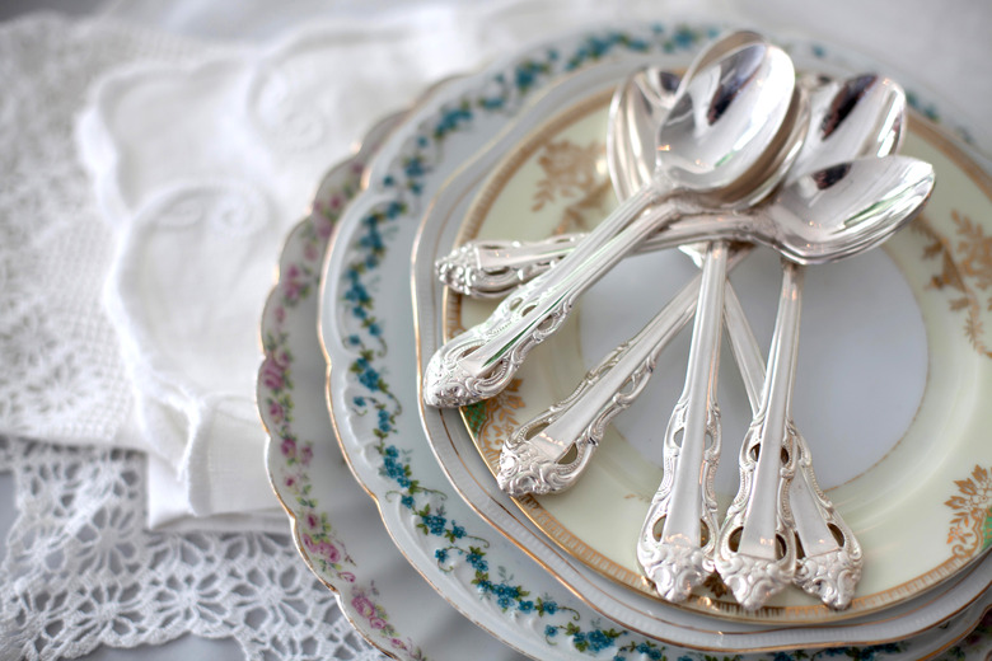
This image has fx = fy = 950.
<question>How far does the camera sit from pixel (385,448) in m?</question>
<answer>about 0.280 m</answer>
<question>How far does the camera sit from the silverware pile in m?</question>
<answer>about 0.317 m</answer>
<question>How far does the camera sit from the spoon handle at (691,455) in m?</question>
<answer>about 0.265 m</answer>
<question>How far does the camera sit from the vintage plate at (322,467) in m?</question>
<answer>about 0.292 m</answer>
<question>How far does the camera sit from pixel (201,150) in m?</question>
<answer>about 0.388 m</answer>
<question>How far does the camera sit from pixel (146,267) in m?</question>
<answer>about 0.350 m</answer>
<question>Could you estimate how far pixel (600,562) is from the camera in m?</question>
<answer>about 0.256 m</answer>
